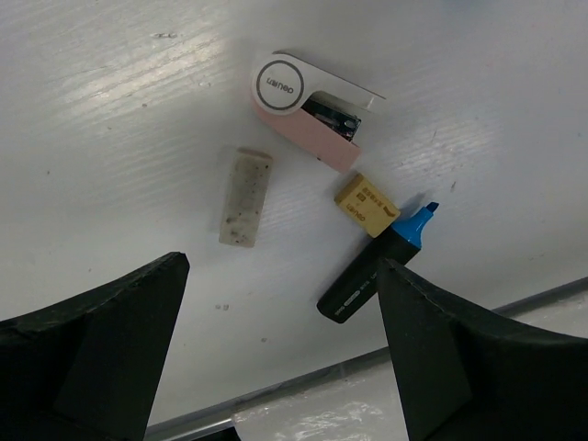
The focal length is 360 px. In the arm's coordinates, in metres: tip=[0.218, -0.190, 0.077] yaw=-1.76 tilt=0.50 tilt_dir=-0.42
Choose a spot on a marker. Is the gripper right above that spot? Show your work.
Marker: pixel (399, 243)
Going straight down, the gripper lands at: (269, 208)
Offset right in the picture ≈ 0.075 m
Offset up in the picture ≈ -0.019 m
Picture right, in the arm's axes = (cos(yaw), sin(yaw)) = (cos(-1.76), sin(-1.76)) = (-0.188, -0.982)
Picture up, in the arm's axes = (-sin(yaw), cos(yaw)) = (0.982, -0.188)
Move = offset right × picture right + offset up × picture up = 0.075 × (-0.188, -0.982) + (-0.019) × (0.982, -0.188) = (-0.033, -0.070) m
Goal = tip + move = (0.218, -0.190) + (-0.033, -0.070) = (0.185, -0.260) m
Distance to move = √((-0.033)² + (-0.070)²) = 0.077 m
Lined up (within 0.02 m)? 0.077 ≥ 0.02, so no
